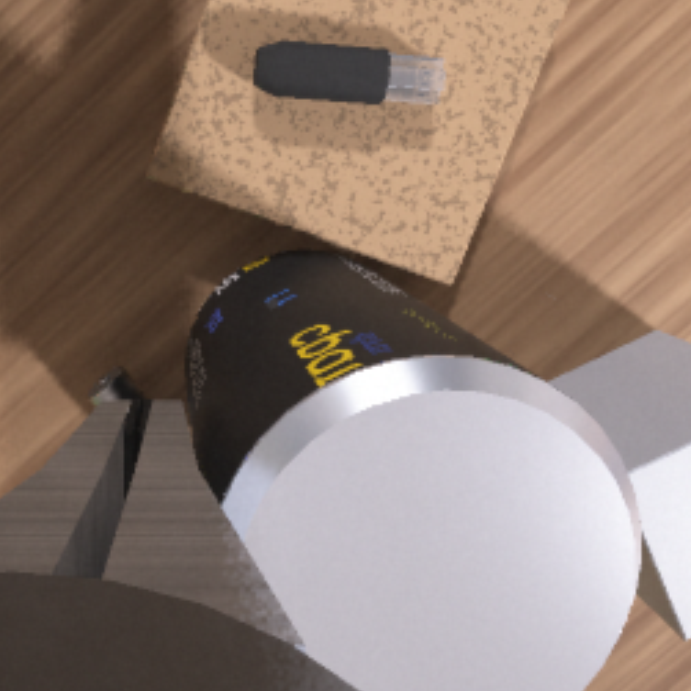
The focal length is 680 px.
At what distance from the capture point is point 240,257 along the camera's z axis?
209 millimetres

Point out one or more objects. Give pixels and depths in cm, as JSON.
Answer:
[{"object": "plug", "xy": [348, 72], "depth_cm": 16.9}, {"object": "can", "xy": [411, 499], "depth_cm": 11.8}]

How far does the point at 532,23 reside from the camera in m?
0.190

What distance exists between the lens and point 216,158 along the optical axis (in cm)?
17.7

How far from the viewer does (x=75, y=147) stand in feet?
0.603
